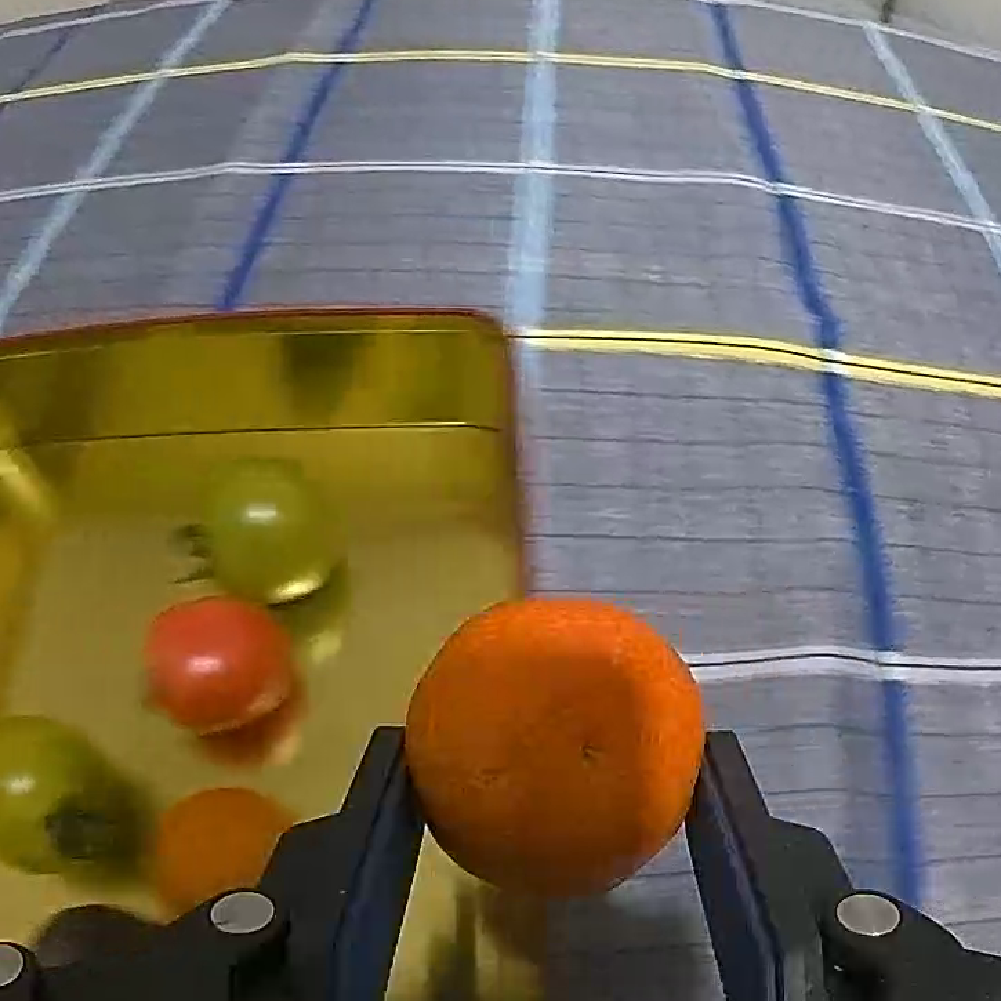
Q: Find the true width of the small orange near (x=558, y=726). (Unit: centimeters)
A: 3.7 centimeters.
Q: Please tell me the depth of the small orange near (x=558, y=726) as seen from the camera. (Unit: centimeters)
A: 9.7 centimeters.
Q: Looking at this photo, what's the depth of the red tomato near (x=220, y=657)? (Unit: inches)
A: 7.1 inches.
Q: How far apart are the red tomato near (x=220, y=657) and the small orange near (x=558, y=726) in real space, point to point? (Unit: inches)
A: 4.4 inches.
